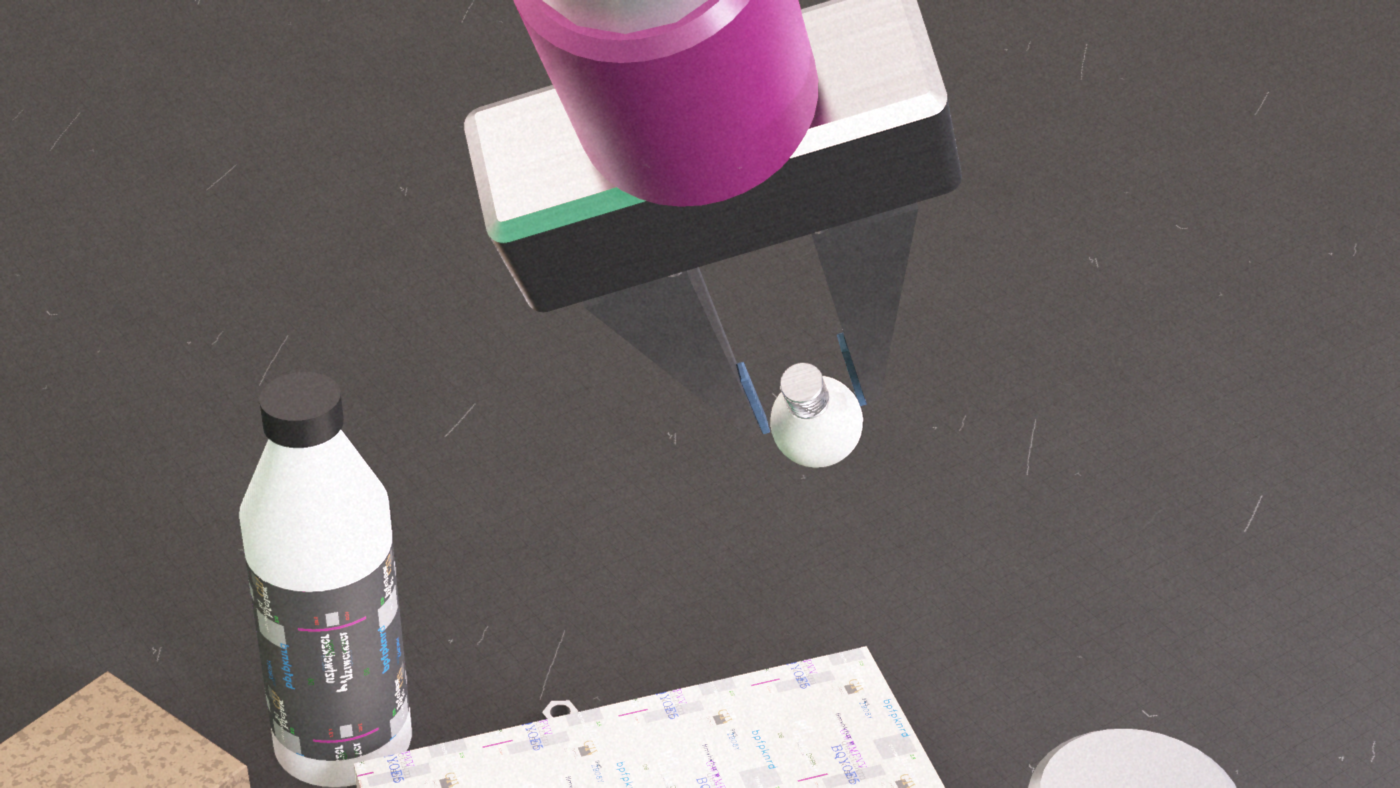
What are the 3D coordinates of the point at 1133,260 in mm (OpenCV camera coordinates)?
(229, -70, 1302)

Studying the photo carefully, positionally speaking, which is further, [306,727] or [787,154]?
[306,727]

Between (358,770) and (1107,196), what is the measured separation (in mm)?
582

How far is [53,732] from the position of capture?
0.984 meters

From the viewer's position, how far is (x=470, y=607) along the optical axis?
1.085 metres

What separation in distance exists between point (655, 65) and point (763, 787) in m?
0.551

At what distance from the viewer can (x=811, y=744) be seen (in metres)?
0.983

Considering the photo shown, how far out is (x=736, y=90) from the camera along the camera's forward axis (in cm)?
47.4

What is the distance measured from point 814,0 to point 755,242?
101.4 centimetres

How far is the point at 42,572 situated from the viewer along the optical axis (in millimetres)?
1105

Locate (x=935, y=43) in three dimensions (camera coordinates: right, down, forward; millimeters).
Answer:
(142, -212, 1489)

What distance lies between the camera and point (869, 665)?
1.019 meters

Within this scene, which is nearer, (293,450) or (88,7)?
(293,450)

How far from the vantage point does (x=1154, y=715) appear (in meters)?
1.031

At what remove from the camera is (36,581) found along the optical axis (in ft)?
3.608

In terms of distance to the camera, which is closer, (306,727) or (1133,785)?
(1133,785)

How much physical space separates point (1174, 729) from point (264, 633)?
1.230 ft

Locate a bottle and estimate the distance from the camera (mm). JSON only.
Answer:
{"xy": [323, 589], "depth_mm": 935}
